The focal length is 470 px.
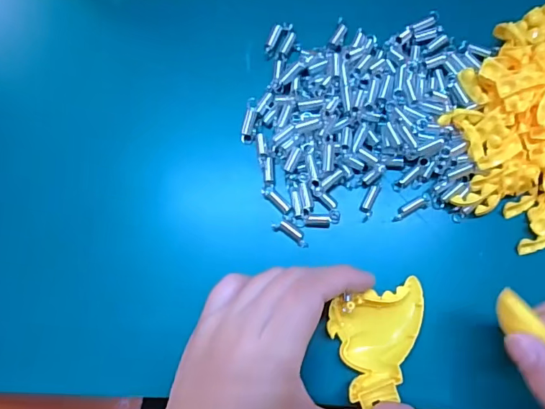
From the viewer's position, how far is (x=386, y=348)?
268 mm

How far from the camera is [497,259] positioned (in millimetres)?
286

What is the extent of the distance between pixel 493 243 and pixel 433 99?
101 millimetres

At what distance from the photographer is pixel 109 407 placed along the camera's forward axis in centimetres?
49.0

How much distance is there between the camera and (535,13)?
11.87 inches

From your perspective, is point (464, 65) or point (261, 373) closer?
point (261, 373)

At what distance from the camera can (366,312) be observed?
275mm

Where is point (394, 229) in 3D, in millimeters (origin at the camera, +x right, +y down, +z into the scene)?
(82, 17, 294)

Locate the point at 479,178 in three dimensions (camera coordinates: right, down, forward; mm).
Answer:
(132, -16, 280)

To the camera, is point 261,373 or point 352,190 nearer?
point 261,373

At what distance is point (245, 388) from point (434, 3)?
292mm

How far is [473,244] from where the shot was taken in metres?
0.289

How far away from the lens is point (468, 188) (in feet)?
0.937

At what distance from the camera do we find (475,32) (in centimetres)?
33.7

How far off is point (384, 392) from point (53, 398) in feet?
1.102

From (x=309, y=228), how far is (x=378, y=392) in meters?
0.108

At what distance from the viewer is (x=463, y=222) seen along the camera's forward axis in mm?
290

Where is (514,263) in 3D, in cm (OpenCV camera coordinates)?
(15.9, 3.9, 28.3)

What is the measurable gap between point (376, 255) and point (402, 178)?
2.06 inches

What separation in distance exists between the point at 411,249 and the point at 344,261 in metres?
0.045
